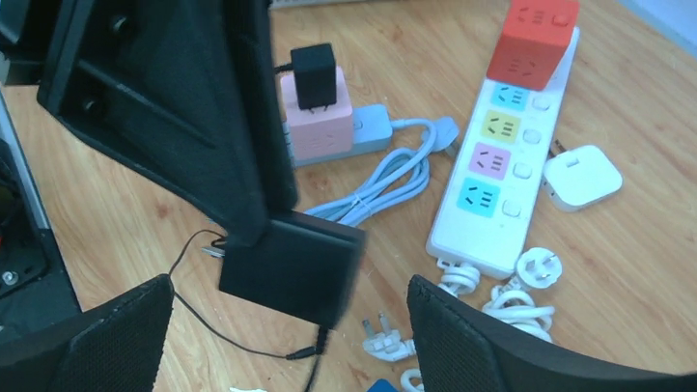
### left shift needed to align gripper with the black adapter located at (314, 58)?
No.

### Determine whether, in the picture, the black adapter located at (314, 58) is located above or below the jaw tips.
In the picture, the black adapter located at (314, 58) is above the jaw tips.

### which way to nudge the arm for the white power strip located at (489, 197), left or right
The answer is right.

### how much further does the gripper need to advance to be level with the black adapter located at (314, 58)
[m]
It's 0.238 metres.

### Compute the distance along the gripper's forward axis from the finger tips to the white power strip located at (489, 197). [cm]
Approx. 19.2 centimetres.

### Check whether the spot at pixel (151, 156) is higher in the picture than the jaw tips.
Yes.

